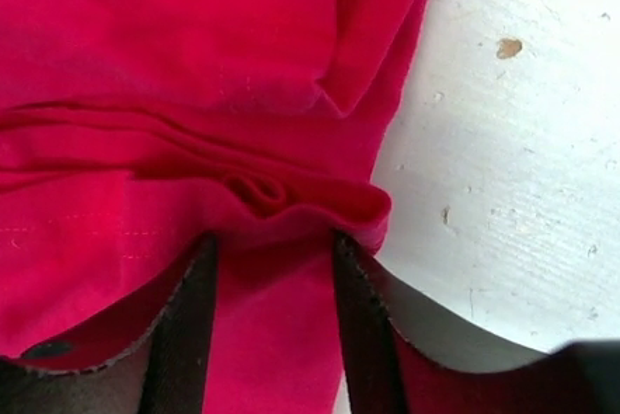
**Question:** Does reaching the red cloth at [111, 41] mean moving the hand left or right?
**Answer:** left

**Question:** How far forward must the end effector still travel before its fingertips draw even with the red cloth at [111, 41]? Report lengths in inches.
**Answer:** ~0.7 inches

